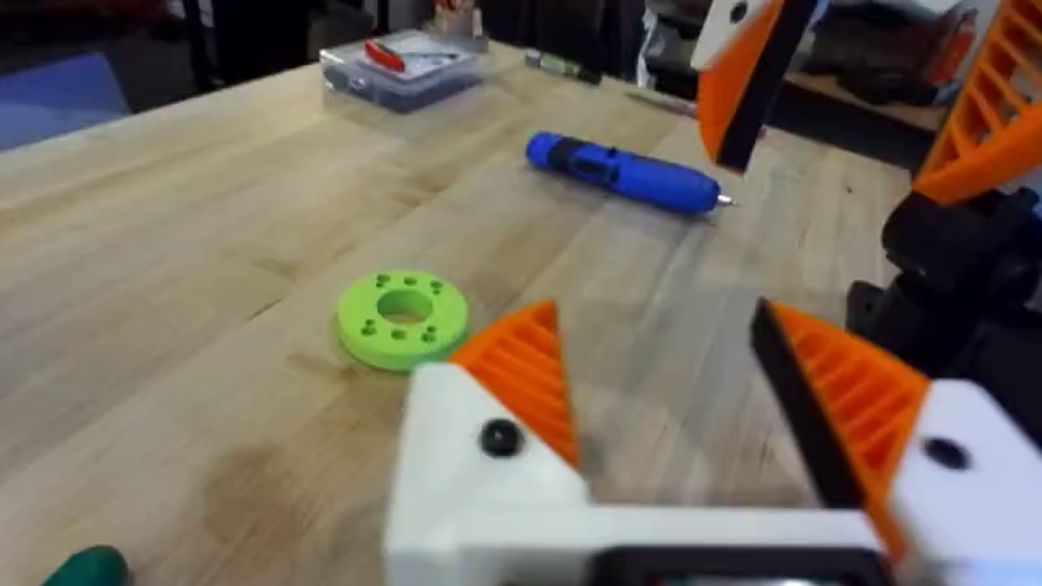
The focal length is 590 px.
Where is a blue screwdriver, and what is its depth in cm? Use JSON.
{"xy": [622, 170], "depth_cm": 60.4}
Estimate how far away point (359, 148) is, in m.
0.62
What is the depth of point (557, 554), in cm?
8.7
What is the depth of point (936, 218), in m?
0.37
